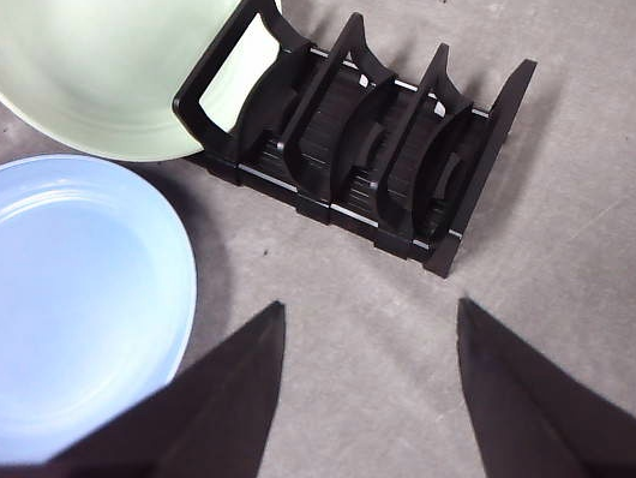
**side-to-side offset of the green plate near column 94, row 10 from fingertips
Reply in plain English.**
Estimate: 0.166 m to the left.

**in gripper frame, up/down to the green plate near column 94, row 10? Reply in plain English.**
Estimate: 0.053 m up.

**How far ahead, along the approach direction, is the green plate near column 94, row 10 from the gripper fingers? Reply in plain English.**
It's 0.242 m.

